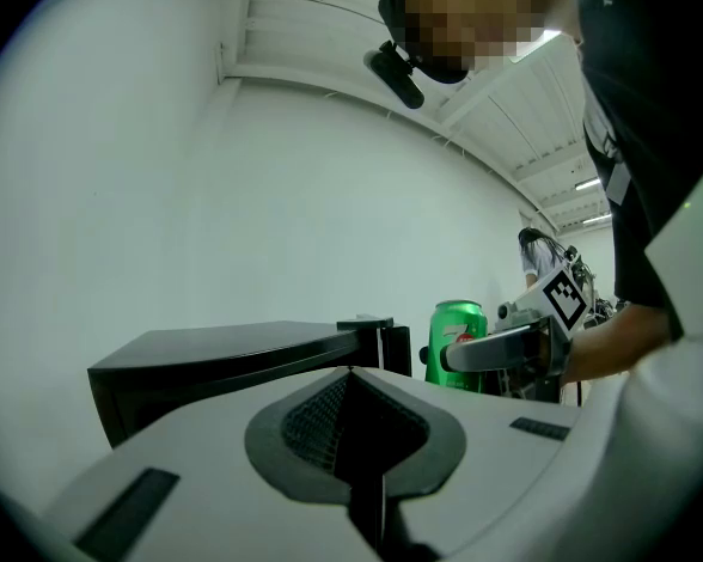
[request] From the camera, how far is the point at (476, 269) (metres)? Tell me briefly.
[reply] The camera is separated from the point at (476, 269) by 1.55 meters.
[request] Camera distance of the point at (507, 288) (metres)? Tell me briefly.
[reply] Measured from the camera, the point at (507, 288) is 1.77 meters away.
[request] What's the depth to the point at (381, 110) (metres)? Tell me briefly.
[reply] In camera coordinates, the point at (381, 110) has a depth of 1.31 meters.
